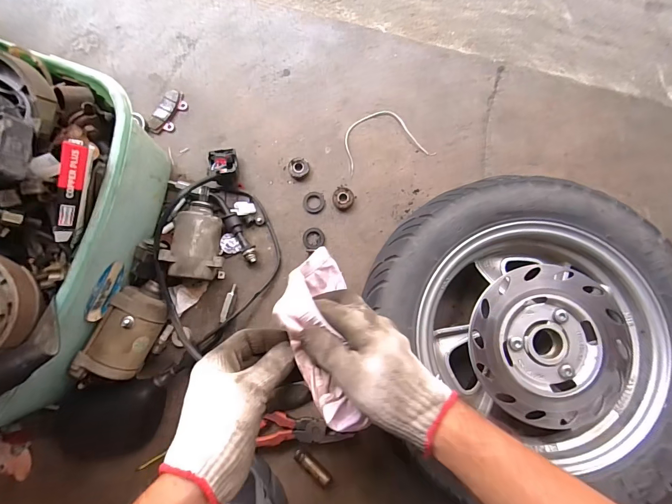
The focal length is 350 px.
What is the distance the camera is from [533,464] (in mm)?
235

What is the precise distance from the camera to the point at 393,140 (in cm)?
52.9

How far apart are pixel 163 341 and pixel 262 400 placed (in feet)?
0.926

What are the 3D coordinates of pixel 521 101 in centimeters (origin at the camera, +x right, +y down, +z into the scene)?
(28.6, -23.2, 53.7)

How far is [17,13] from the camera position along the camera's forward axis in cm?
58.4

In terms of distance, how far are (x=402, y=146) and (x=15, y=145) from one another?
0.446m

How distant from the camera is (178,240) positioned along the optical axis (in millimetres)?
465

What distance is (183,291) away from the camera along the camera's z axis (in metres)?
0.489

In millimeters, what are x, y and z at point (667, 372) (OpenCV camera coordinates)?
(360, 130, 378)

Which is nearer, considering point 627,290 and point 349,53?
point 627,290

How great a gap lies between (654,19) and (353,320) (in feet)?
2.541

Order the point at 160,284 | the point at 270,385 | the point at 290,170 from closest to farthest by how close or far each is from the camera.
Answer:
the point at 270,385 < the point at 160,284 < the point at 290,170

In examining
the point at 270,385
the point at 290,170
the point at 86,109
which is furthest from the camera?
the point at 290,170

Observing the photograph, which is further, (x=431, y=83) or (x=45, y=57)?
(x=431, y=83)

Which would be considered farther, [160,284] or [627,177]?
[627,177]

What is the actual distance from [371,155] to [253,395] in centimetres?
38.2

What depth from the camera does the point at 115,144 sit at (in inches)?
14.61

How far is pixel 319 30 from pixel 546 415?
0.618 meters

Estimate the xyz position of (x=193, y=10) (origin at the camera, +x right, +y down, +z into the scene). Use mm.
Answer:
(-237, -401, 579)

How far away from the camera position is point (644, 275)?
392 millimetres

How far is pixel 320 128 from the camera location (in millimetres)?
535

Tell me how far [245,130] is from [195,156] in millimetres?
87

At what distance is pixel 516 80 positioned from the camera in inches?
21.33
